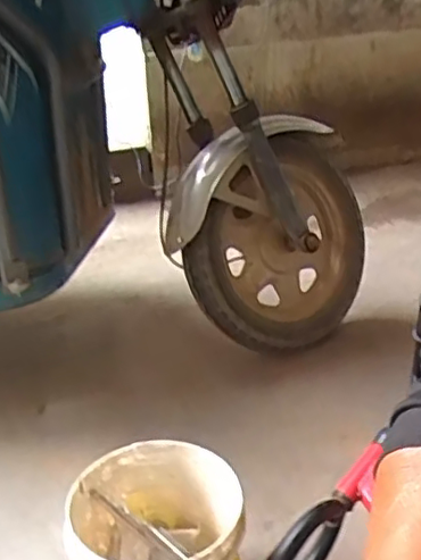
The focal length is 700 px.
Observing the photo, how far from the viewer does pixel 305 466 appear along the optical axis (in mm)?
1152

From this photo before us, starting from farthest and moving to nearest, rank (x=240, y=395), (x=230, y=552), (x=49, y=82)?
(x=240, y=395) → (x=49, y=82) → (x=230, y=552)

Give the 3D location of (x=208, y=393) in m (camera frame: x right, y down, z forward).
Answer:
(-0.003, 0.219, 1.333)

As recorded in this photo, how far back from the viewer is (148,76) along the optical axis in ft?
6.286

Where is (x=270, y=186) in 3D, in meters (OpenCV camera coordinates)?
(0.117, -0.182, 1.368)

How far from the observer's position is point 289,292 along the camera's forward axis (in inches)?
56.32

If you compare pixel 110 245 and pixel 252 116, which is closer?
pixel 252 116

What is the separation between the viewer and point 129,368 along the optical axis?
1432mm

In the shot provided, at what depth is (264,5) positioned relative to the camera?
6.649 feet

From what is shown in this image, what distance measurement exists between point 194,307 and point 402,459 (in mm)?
1335

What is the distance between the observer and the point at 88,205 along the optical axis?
1.389 meters

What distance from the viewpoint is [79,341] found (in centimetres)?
151.8

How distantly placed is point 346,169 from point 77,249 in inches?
51.51

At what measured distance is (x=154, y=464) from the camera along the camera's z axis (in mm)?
909

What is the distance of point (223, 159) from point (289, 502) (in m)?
0.608

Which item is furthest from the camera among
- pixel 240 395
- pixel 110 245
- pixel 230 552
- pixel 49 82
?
pixel 110 245

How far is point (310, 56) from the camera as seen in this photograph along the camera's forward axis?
7.392 ft

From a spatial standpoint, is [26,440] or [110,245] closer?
[26,440]

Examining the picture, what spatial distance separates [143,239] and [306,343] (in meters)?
0.831

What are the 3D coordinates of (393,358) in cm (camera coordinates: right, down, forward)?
(37.0, 15.9, 138.6)

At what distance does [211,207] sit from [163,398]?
1.227ft

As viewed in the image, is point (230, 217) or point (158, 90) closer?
point (230, 217)

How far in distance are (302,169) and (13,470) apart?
0.785 m
